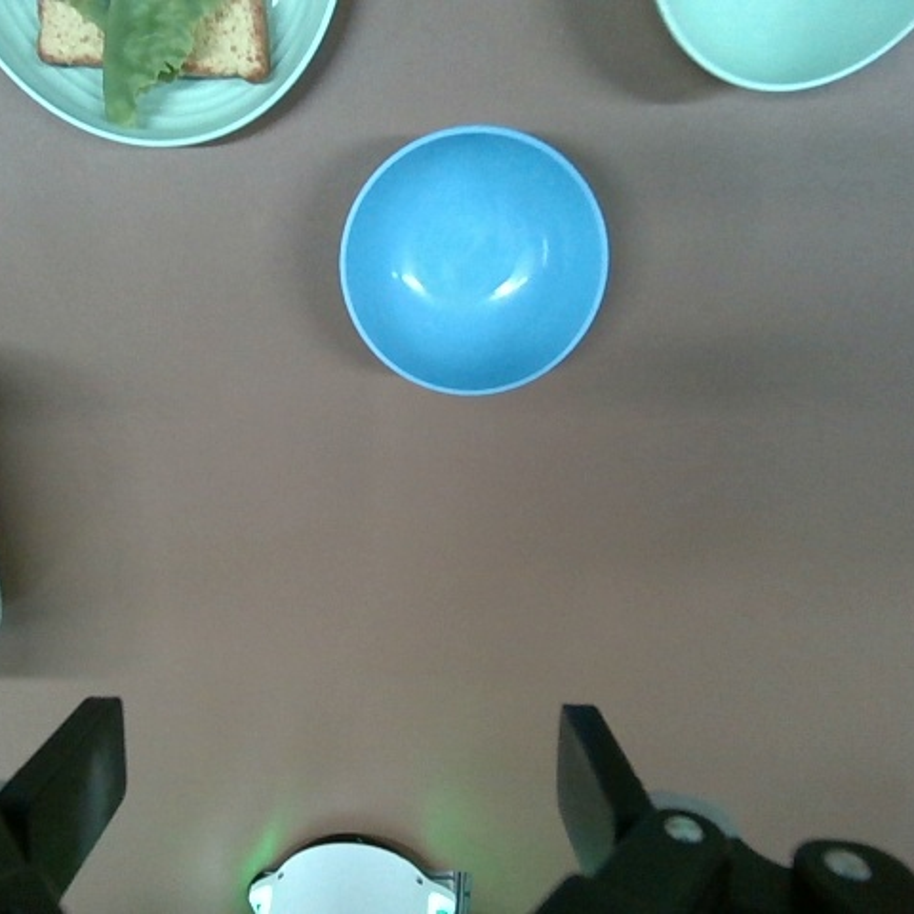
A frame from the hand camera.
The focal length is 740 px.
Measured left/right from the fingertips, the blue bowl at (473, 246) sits 5.7 cm right.
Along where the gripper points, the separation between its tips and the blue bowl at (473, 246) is 26.3 cm.
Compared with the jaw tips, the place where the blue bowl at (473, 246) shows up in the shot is higher.
